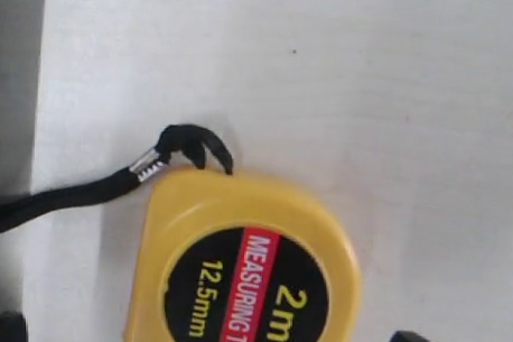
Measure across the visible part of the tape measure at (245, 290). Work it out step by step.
Actual span ≈ 5.5 cm
Edges: (138, 262), (354, 320)
Apparent span = √((354 − 138)² + (320 − 262)²) = 224 px
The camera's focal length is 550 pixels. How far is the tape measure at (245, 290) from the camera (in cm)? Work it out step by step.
Distance = focal length × actual span / apparent span = 550 × 5.5 / 224 = 13.5 cm
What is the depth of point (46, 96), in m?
0.147
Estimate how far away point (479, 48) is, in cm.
13.6
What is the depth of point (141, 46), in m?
0.142
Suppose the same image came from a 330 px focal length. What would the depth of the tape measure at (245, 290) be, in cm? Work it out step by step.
Distance = focal length × actual span / apparent span = 330 × 5.5 / 224 = 8.1 cm
